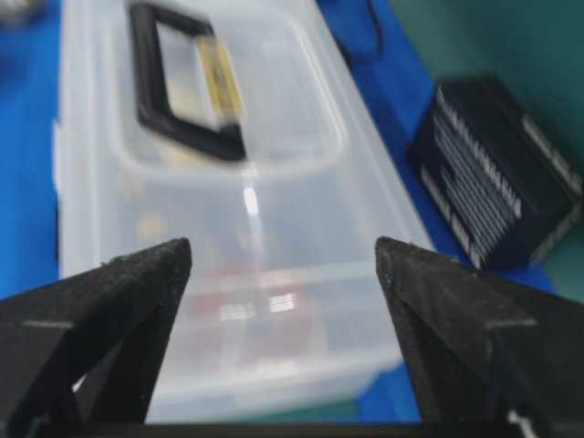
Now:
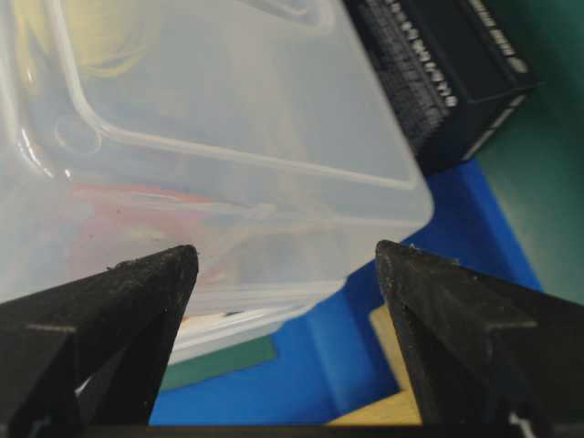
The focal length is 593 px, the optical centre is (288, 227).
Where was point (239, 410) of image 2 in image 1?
out of view
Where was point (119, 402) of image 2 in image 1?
on the gripper
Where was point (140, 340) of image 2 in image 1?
on the gripper
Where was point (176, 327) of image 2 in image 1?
on the gripper
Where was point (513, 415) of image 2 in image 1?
on the gripper
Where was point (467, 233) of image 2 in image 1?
hidden
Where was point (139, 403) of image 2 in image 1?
on the gripper
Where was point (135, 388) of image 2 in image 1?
on the gripper
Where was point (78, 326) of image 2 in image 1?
on the gripper
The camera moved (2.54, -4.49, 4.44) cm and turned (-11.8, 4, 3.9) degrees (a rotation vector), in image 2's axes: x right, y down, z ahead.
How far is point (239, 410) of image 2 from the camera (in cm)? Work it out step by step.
In image 1: out of view, so can't triangulate
Estimated depth ≈ 33.1 cm
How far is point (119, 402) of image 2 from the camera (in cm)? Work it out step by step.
In image 1: it moves with the camera, so can't triangulate
Estimated depth ≈ 11.8 cm
